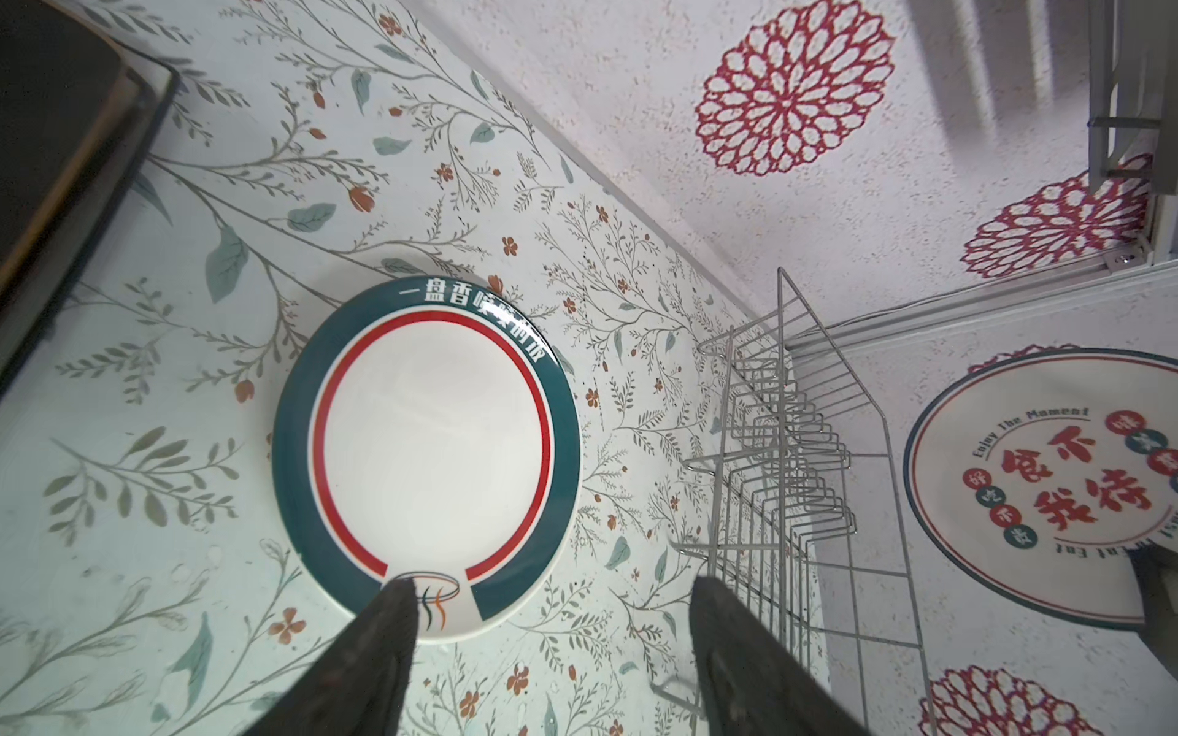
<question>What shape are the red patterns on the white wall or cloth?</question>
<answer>round, flower-like</answer>
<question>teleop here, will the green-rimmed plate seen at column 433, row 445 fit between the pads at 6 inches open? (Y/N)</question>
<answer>N</answer>
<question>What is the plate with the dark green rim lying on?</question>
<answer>a floral-patterned surface</answer>
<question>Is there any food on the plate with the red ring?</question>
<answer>No, that plate has no food on it.</answer>
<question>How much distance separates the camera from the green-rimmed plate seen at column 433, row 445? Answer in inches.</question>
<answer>Approx. 10.5 inches</answer>
